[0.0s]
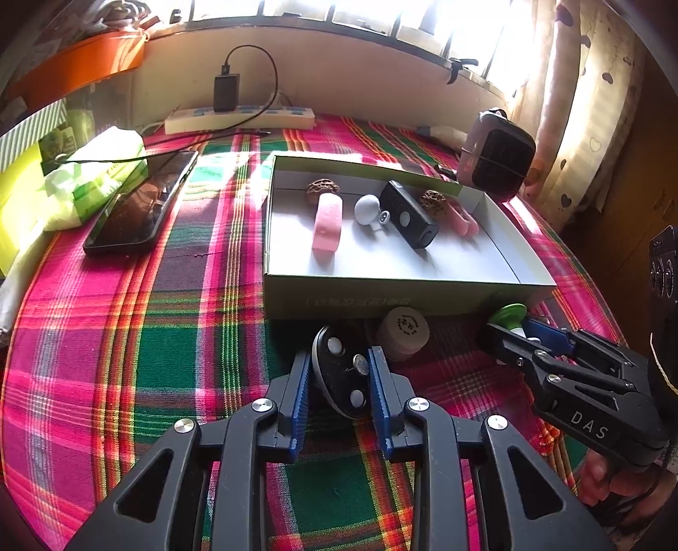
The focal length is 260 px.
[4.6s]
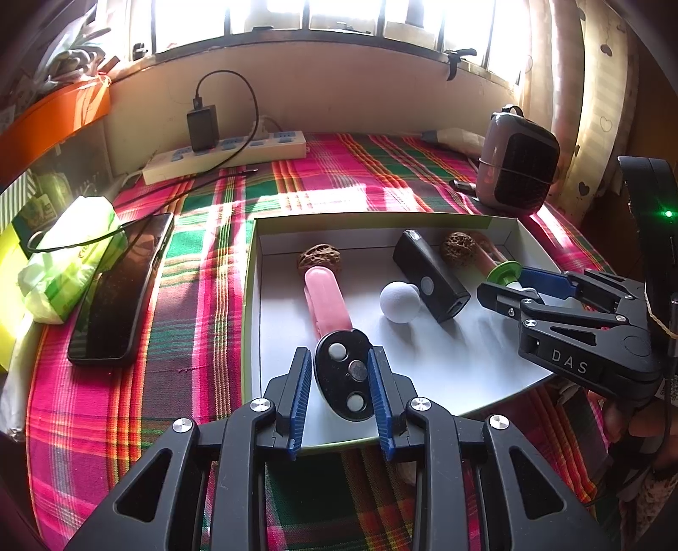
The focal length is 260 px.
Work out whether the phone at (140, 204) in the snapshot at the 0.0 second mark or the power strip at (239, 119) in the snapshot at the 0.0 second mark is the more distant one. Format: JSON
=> {"estimate": "power strip"}
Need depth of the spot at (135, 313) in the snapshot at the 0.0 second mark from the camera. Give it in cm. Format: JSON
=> {"estimate_cm": 12}
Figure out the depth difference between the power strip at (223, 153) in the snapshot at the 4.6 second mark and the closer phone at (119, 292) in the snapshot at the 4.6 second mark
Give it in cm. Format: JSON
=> {"estimate_cm": 15}
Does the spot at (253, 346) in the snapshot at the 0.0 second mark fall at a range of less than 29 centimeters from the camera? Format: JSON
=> {"estimate": true}
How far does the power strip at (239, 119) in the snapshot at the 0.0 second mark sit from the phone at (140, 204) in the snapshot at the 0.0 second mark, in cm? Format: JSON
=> {"estimate_cm": 24}
